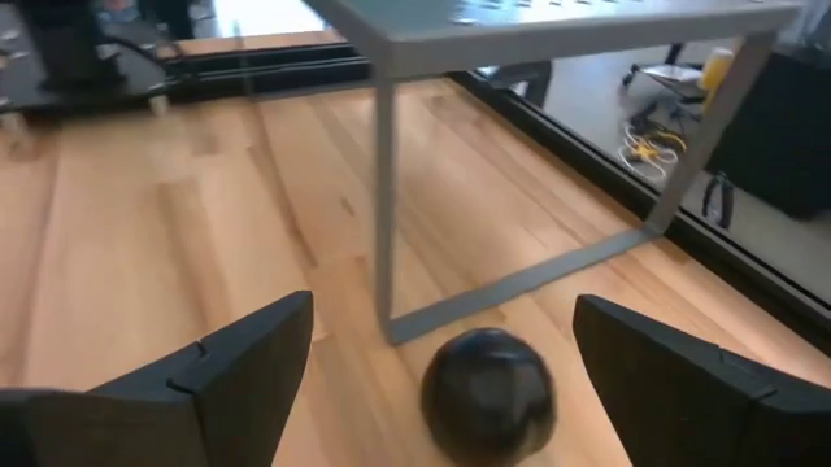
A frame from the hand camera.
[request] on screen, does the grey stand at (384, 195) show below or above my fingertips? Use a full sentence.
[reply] The grey stand at (384, 195) appears above the fingertips in the image.
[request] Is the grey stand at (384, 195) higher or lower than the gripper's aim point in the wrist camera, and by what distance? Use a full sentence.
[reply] The TCP, moving up or down in the tool frame to center on the grey stand, needs to go 13mm up.
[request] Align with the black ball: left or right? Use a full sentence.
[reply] The lateral correction needed for the black ball is to the right.
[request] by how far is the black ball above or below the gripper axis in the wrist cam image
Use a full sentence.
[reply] The TCP, moving up or down in the tool frame to center on the black ball, needs to go 54mm down.
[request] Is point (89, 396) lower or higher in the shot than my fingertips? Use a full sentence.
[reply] In the shot, point (89, 396) appears lower than the fingertips.
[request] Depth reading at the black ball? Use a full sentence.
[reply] Relative to the camera, the black ball sits at a depth of 162mm.
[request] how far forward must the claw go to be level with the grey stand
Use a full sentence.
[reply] Counting only the direction the gripper points, the grey stand is ahead of the jaw tips by 62mm.
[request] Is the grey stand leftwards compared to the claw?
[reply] Yes.
